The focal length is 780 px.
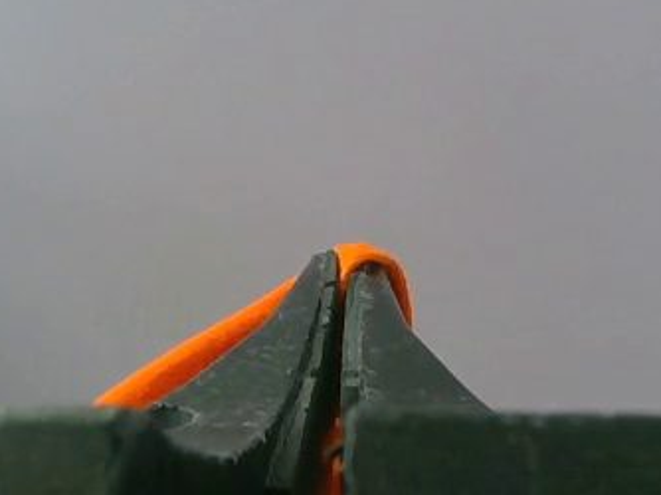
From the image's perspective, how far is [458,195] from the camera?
2.422 feet

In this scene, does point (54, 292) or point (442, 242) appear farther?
point (54, 292)

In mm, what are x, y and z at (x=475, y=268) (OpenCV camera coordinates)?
(144, 20, 764)

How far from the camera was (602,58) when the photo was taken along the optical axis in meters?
0.653

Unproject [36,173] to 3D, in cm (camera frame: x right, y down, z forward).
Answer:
(-31.7, -8.1, 85.3)

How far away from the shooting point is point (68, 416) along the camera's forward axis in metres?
0.035

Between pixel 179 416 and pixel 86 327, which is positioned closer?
pixel 179 416

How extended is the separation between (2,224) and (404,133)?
47.5cm

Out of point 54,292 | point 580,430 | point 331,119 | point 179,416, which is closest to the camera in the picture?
point 580,430

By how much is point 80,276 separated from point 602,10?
24.36 inches

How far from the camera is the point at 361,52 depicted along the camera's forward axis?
2.316 ft

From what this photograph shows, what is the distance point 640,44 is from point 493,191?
0.186 metres

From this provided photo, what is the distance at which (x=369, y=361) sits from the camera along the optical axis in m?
0.094

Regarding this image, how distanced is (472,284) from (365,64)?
241 mm

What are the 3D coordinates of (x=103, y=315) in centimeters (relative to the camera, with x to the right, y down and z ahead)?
(-25.6, 7.6, 90.7)

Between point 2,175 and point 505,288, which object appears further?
point 2,175

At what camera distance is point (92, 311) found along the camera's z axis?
909 millimetres

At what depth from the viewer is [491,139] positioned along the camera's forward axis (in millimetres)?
708

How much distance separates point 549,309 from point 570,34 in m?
0.269

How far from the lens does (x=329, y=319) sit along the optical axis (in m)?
0.111

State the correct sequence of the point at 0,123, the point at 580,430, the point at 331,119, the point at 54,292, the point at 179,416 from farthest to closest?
the point at 54,292 > the point at 0,123 > the point at 331,119 > the point at 179,416 > the point at 580,430

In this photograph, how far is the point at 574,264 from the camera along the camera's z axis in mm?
736

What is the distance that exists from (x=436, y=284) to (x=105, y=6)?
0.425 meters
